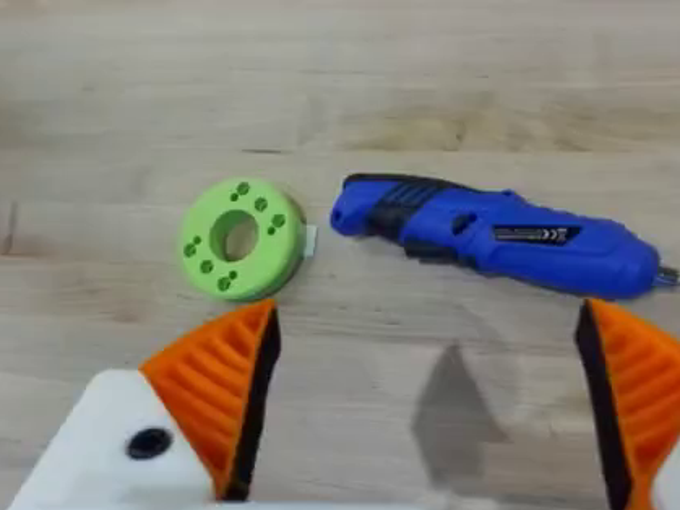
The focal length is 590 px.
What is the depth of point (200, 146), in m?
0.461
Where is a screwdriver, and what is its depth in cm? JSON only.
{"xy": [500, 244], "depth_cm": 35.2}
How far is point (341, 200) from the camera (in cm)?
39.0
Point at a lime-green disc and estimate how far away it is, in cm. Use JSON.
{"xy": [237, 241], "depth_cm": 43.1}
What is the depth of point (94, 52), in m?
0.505
